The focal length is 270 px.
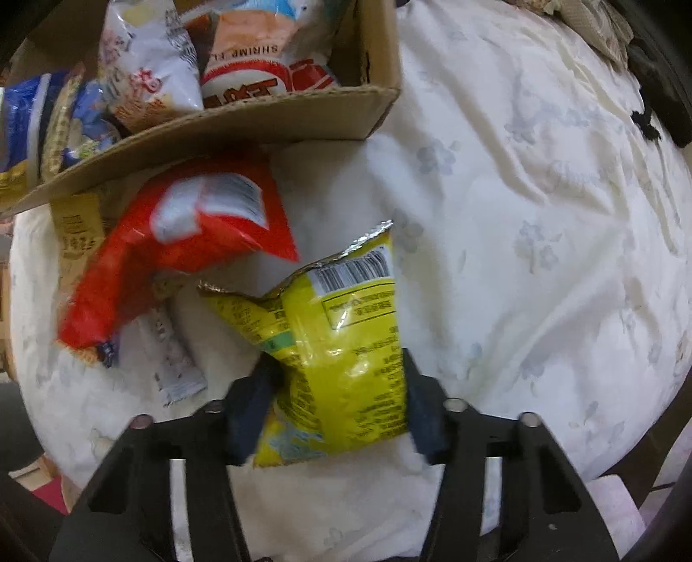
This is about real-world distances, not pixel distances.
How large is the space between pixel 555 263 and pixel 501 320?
0.049 m

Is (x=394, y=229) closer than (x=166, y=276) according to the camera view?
No

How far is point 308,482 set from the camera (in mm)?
119

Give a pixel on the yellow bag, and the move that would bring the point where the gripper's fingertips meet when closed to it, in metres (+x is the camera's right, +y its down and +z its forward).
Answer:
[333,346], offset (-0.002, -0.017, -0.043)

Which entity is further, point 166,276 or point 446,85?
point 446,85

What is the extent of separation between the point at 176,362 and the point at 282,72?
0.153 meters

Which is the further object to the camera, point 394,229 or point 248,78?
point 394,229

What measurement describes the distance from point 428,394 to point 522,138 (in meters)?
0.162

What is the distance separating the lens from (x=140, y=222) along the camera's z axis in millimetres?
67

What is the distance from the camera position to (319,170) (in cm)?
13.1

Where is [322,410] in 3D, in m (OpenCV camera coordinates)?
(-0.004, 0.043, 0.086)

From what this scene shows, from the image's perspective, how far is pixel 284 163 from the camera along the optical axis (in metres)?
0.133

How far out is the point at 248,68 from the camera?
8.0cm

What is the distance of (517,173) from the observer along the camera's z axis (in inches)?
4.76

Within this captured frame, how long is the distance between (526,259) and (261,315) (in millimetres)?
134

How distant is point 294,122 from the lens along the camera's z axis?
83 mm

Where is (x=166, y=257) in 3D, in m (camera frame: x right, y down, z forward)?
(-0.051, -0.009, 0.069)

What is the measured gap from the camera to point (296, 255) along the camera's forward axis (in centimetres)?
7.4
